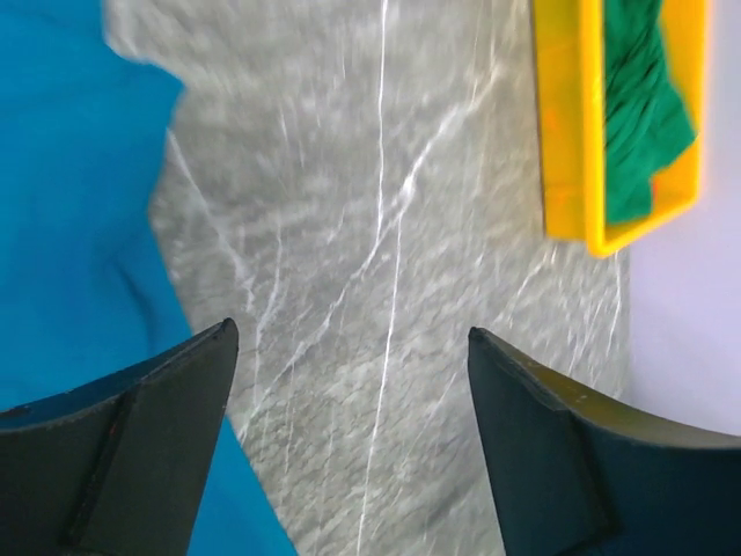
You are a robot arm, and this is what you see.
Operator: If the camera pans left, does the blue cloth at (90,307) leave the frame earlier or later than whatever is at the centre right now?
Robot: later
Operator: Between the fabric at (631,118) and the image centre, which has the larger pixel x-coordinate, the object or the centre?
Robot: the object
